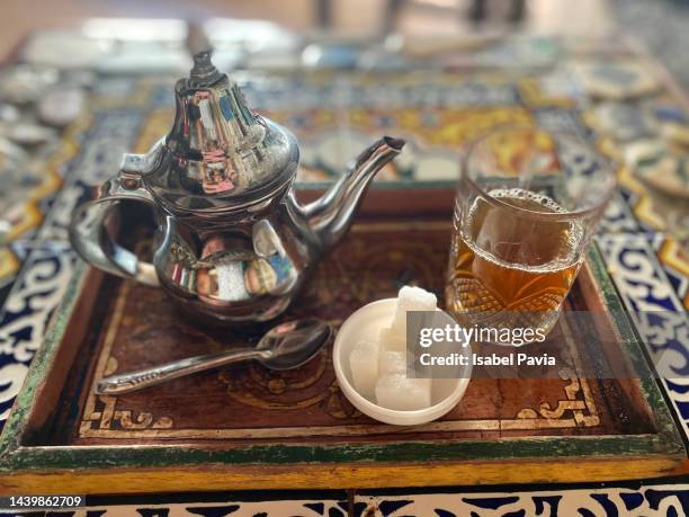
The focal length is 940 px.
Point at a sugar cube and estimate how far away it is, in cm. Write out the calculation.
Position in the image: (365, 367)
Endpoints: (364, 339), (366, 398)
Apparent span = √((366 − 364)² + (398 − 339)²) = 59 px
Real span ≈ 2.8 cm
Distance from the camera = focal length × real span ÷ apparent span = 940 × 2.8 ÷ 59 = 44.6 cm
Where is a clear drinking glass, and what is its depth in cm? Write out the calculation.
Position in the image: (522, 225)
Endpoints: (486, 324), (556, 133)
Apparent span = √((556 − 486)² + (324 − 133)²) = 203 px
Real span ≈ 10.2 cm
Distance from the camera = focal length × real span ÷ apparent span = 940 × 10.2 ÷ 203 = 47.2 cm
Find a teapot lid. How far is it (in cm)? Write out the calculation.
Position in the image: (218, 148)
Endpoints: (179, 80), (251, 204)
Apparent span = √((251 − 179)² + (204 − 80)²) = 143 px
Real span ≈ 6.5 cm
Distance from the camera = focal length × real span ÷ apparent span = 940 × 6.5 ÷ 143 = 42.7 cm
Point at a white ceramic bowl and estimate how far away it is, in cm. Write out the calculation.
Position in the image: (370, 330)
Endpoints: (342, 324), (443, 415)
Apparent span = √((443 − 342)² + (415 − 324)²) = 136 px
Real span ≈ 6.4 cm
Distance from the camera = focal length × real span ÷ apparent span = 940 × 6.4 ÷ 136 = 44.2 cm
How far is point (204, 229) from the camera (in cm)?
43.8
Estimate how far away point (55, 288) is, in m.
0.531
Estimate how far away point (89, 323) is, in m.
0.496
